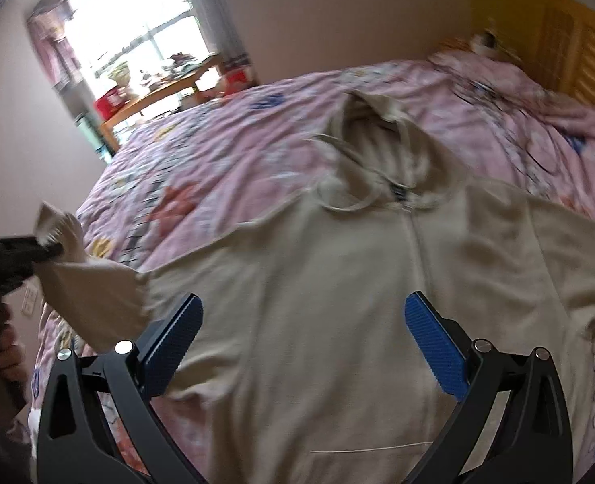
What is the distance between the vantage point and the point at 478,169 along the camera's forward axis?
1.274 feet

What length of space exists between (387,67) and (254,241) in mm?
775

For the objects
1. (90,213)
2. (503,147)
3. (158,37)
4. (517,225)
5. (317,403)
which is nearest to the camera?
(317,403)

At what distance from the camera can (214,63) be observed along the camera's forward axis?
1.491m

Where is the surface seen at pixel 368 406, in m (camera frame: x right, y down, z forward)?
(0.084, 0.204, 0.249)

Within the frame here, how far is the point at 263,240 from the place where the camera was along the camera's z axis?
1.379ft

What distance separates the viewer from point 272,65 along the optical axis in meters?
1.290

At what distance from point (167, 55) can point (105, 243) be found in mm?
2128

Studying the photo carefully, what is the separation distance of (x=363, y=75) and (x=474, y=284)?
736 mm

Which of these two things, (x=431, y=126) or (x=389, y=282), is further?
(x=431, y=126)

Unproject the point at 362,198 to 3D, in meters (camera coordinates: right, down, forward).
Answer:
(0.110, -0.072, 0.407)

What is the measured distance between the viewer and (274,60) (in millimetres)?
1254

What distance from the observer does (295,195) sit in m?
0.449

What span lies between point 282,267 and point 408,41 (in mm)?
1553

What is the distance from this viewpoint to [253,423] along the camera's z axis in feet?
0.877

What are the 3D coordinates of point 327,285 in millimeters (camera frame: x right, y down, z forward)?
(42, 62, 350)

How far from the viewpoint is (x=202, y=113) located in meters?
0.808

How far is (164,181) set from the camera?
612 mm

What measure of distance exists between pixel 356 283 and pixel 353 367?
0.117m

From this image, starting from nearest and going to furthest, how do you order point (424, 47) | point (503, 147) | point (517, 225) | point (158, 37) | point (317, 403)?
point (317, 403) → point (517, 225) → point (503, 147) → point (424, 47) → point (158, 37)

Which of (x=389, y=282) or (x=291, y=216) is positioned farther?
(x=291, y=216)

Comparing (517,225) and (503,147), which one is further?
(503,147)

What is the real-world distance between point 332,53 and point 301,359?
5.172 feet
